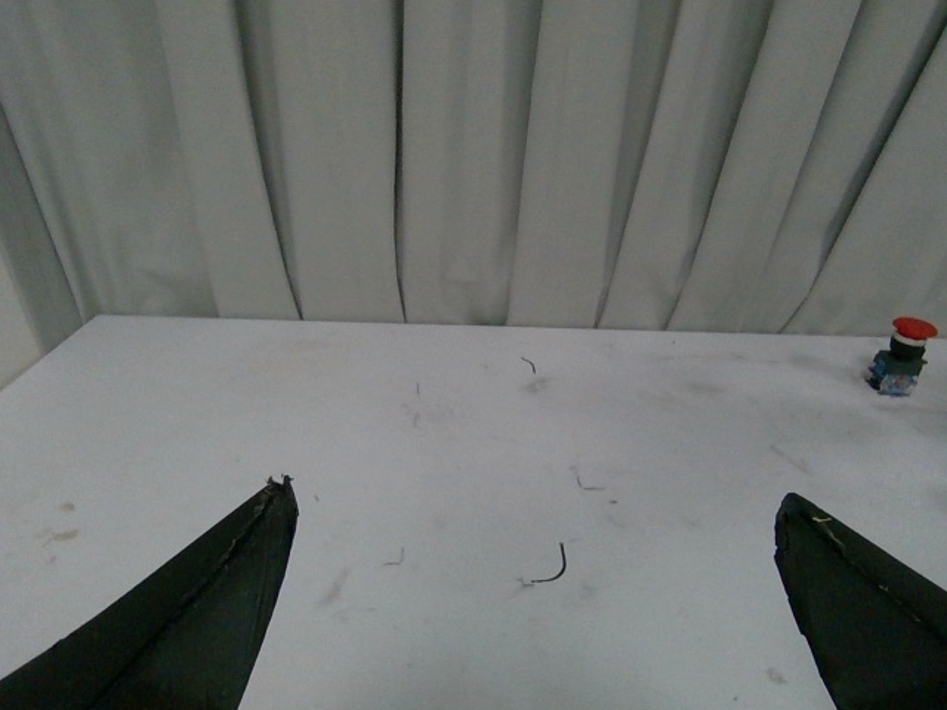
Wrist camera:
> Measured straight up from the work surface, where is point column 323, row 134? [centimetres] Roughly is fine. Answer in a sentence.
Measured up from the work surface, point column 323, row 134 is at 22cm.
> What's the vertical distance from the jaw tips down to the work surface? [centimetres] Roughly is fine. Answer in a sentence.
To bring its tips level with the work surface, the hand must descend 25cm.
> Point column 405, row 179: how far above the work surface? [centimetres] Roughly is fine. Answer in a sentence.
Relative to the work surface, the height of point column 405, row 179 is 18cm.
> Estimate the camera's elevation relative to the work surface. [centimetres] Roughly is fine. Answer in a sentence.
The lens's height over the work surface is 33cm.
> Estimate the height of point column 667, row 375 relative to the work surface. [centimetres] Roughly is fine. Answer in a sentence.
Point column 667, row 375 is 0cm above the work surface.
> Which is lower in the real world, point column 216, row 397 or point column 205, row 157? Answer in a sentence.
Of point column 216, row 397 and point column 205, row 157, point column 216, row 397 is lower.
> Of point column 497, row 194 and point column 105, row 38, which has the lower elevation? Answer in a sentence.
The one that's lower is point column 497, row 194.
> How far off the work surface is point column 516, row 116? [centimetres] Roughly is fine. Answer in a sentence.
Point column 516, row 116 is 24cm above the work surface.
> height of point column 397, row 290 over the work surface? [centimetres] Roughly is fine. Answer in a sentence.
Measured up from the work surface, point column 397, row 290 is at 5cm.
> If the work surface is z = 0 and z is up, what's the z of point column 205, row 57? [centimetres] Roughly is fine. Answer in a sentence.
Measured up from the work surface, point column 205, row 57 is at 28cm.
